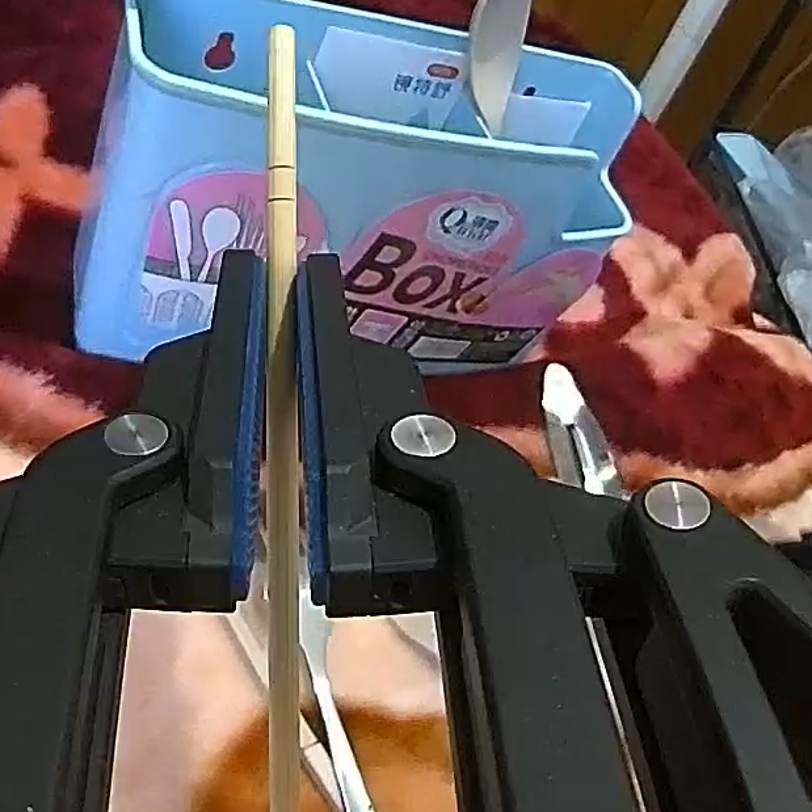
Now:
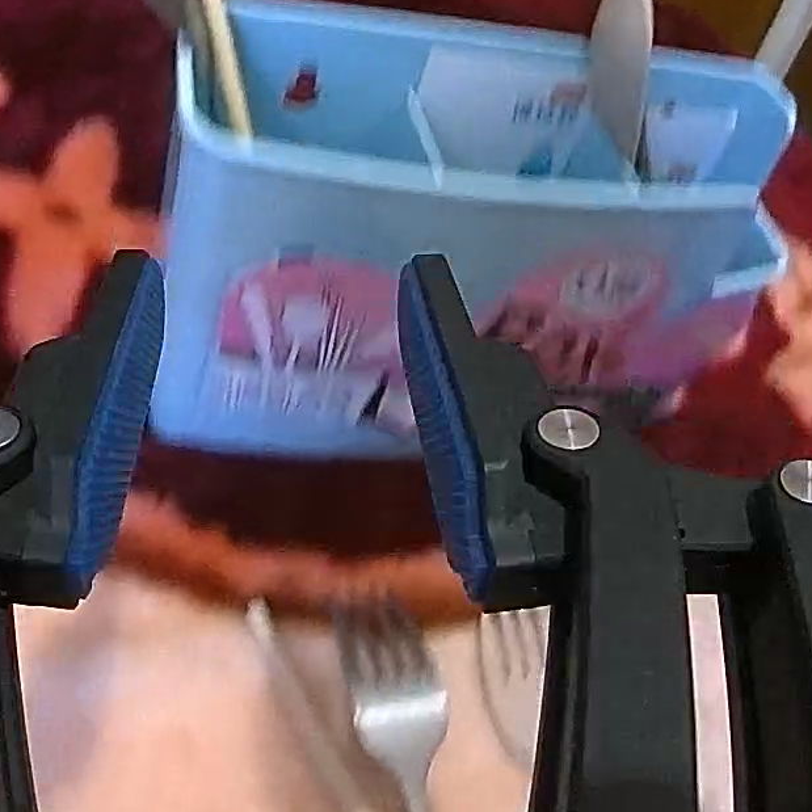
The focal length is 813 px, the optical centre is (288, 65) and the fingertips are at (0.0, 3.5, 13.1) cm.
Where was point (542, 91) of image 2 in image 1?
[421, 66]
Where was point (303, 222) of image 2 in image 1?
[226, 147]
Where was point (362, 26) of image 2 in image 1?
[272, 4]
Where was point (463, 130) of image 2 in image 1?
[352, 93]
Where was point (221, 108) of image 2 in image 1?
[157, 56]
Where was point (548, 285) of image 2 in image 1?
[418, 217]
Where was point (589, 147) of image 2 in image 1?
[459, 114]
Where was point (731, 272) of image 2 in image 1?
[580, 226]
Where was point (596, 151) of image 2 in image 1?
[465, 118]
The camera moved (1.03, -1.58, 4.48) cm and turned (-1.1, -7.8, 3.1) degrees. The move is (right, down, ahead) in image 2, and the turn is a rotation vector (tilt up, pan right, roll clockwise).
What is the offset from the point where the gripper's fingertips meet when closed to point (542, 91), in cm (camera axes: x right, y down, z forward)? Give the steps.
Match in image 1: (421, 66)
Lens distortion: small
Corrected for the turn = (421, 66) rotated by (1.1, 7.8, -3.1) degrees = (537, 40)
Shift in y = 40 - 91 = -51 px
Pixels from centre = 40 - 65 = -25 px
Depth = (focal length × move down - pixels from centre × move ahead) / shift = (813 × (-1.58) - (-25) × 4.48) / (-51) = (-1284.54 - (-112)) / (-51) = -1172.54 / (-51) = 23.0 cm
Right of the camera ≈ 7.4 cm
Down from the camera ≈ 0.8 cm
From the fingertips = (right, down, depth) - fingertips = (7.4, 0.8, 23.0) - (0.0, 3.5, 13.1) = (7.4, -2.7, 9.9) cm
If I closed now, would that point be between the fingertips? no
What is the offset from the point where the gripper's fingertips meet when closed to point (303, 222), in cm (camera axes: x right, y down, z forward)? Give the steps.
Match in image 1: (226, 147)
Lens distortion: small
Corrected for the turn = (226, 147) rotated by (1.1, 7.8, -3.1) degrees = (341, 131)
Shift in y = 131 - 222 = -91 px
Pixels from centre = 131 - 65 = 66 px
Depth = (focal length × move down - pixels from centre × move ahead) / shift = (813 × (-1.58) - 66 × 4.48) / (-91) = (-1284.54 - 295.68) / (-91) = -1580.22 / (-91) = 17.4 cm
Right of the camera = (x - centre x) × depth / focal length = (303 - 288) × 17.4 / 813 = 0.3 cm
Down from the camera = (y - centre y) × depth / focal length = (222 - 65) × 17.4 / 813 = 3.4 cm
From the fingertips = (right, down, depth) - fingertips = (0.3, 3.4, 17.4) - (0.0, 3.5, 13.1) = (0.3, -0.1, 4.3) cm
If I closed now, would that point be between the fingertips? no
